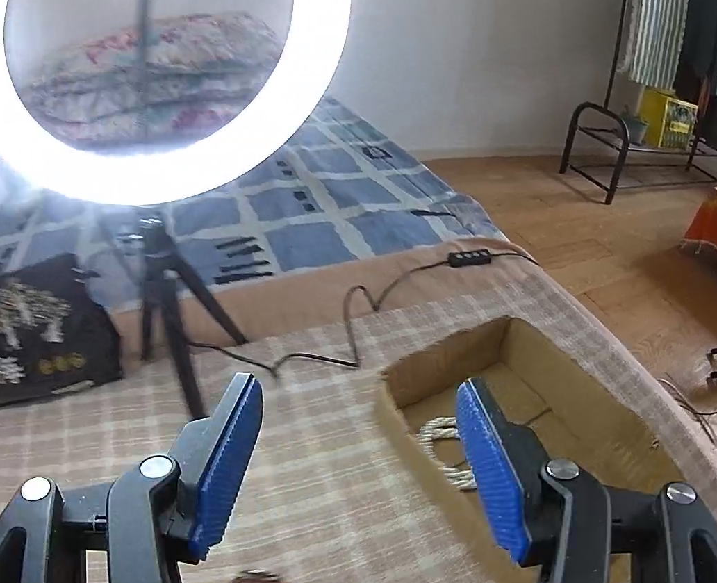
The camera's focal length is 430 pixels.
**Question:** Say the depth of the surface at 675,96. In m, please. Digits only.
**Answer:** 1.541

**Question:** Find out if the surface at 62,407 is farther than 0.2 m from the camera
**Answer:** Yes.

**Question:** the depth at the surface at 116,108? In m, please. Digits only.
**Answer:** 0.225

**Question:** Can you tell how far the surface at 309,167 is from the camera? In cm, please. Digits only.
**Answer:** 87.0

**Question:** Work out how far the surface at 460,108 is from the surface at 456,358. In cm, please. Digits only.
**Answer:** 157.5

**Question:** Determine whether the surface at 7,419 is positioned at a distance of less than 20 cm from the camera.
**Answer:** No.

